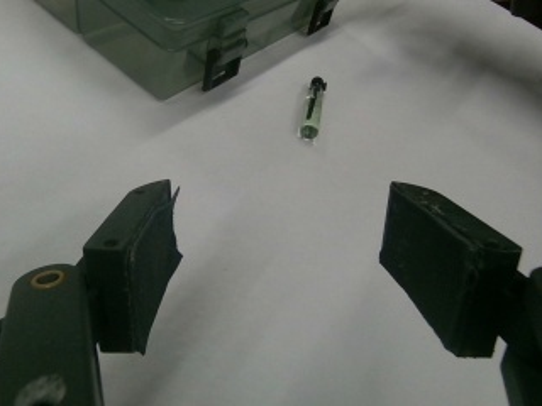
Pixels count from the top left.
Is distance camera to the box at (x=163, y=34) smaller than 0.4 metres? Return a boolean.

True

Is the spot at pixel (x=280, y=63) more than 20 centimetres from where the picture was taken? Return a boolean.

True

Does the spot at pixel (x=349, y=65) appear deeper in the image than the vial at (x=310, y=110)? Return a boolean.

True

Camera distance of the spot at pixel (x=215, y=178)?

0.173 metres

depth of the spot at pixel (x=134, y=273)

0.069 metres

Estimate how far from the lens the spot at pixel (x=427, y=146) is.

0.250 metres

